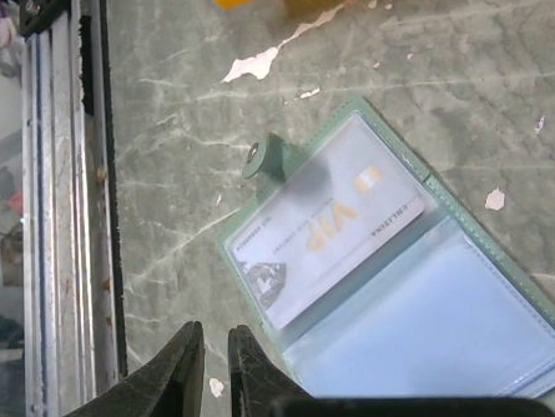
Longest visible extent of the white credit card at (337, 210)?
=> 0.092 m
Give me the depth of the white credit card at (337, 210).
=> 0.218 m
